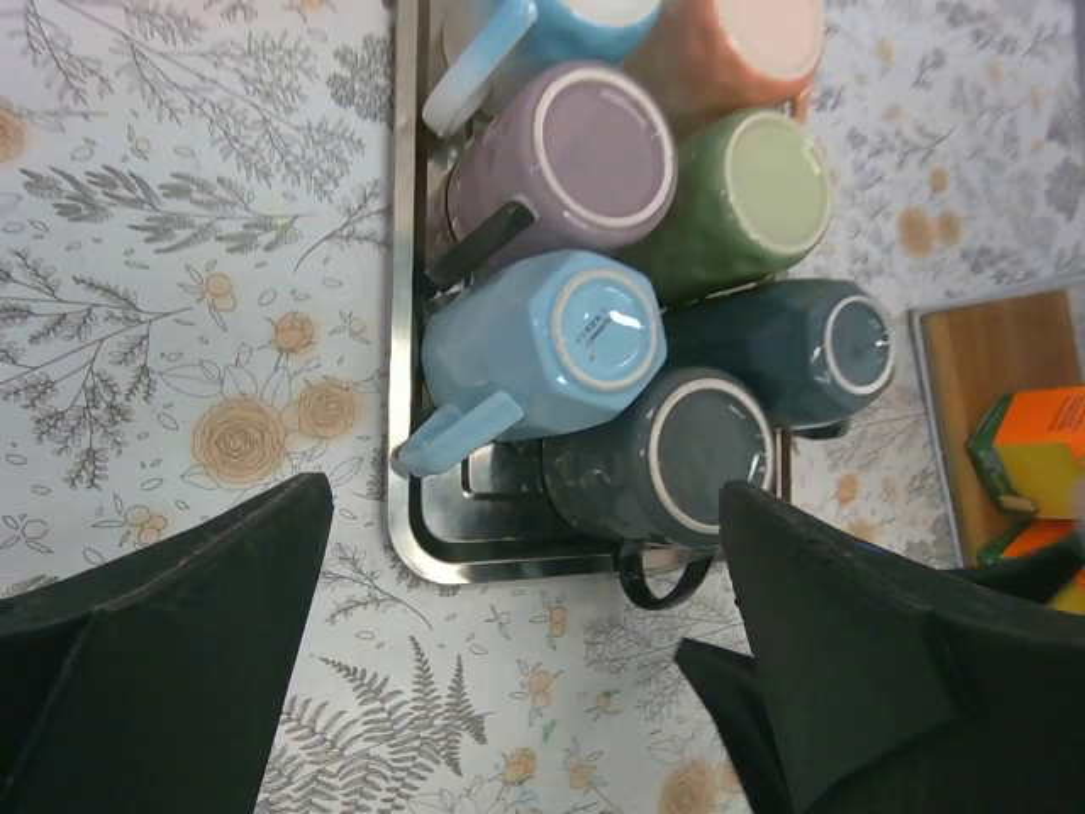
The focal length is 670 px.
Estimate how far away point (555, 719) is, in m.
0.361
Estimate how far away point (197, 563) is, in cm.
9.3
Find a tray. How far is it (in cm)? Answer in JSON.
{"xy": [480, 521], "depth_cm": 34.7}
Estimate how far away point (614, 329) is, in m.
0.258
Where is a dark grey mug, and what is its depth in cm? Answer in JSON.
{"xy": [638, 479], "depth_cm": 28.7}
